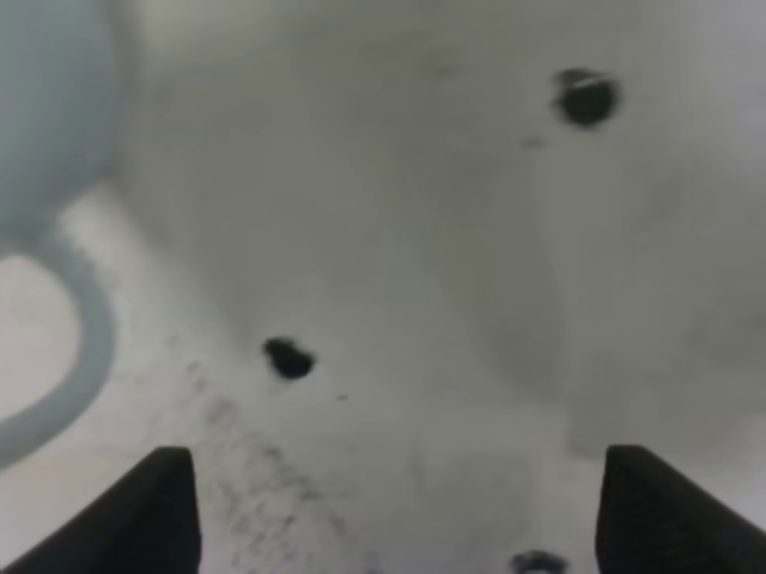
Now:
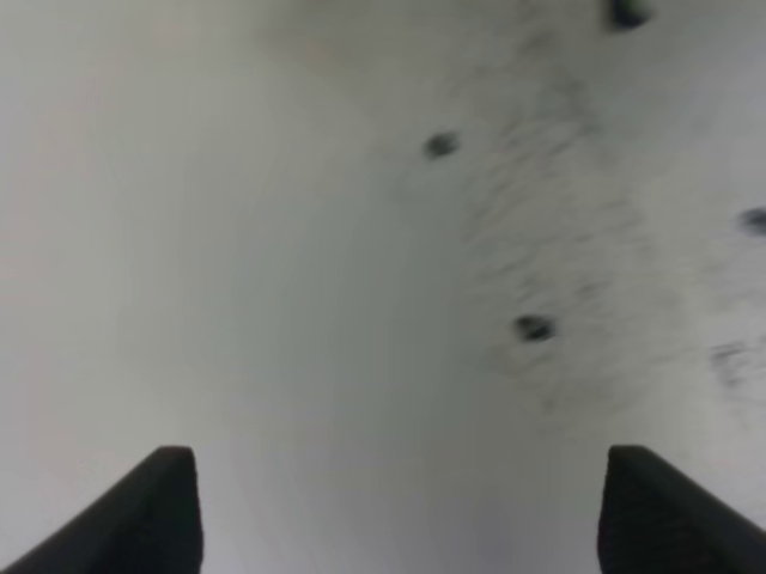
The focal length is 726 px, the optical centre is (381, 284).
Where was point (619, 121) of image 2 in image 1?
[339, 464]
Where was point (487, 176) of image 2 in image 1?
[241, 547]
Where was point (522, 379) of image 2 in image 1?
out of view
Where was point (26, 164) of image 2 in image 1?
out of view
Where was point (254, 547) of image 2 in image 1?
out of view
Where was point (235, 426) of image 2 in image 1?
out of view
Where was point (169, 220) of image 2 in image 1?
out of view
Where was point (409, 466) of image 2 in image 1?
out of view
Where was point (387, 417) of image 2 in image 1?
out of view
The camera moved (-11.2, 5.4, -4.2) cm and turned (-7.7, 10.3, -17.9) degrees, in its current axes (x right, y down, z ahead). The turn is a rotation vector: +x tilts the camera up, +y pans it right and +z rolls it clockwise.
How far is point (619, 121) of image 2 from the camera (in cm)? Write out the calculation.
Match in image 1: (339, 464)
Lens distortion: small
Without the rotation = (339, 464) rotated by (7.7, -10.3, 17.9) degrees = (170, 327)
Shift in x = 170 - 619 = -449 px
Pixels from centre = 170 - 381 = -211 px
Depth = (focal length × move right - pixels from centre × move ahead) / shift = (726 × (-11.2) - (-211) × (-4.2)) / (-449) = (-8131.2 - 886.2) / (-449) = -9017.4 / (-449) = 20.1 cm
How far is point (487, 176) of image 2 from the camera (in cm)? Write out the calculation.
Match in image 1: (241, 547)
Lens distortion: small
Without the rotation = (241, 547) rotated by (7.7, -10.3, 17.9) degrees = (46, 378)
Shift in x = 46 - 487 = -441 px
Pixels from centre = 46 - 381 = -335 px
Depth = (focal length × move right - pixels from centre × move ahead) / shift = (726 × (-11.2) - (-335) × (-4.2)) / (-441) = (-8131.2 - 1407) / (-441) = -9538.2 / (-441) = 21.6 cm
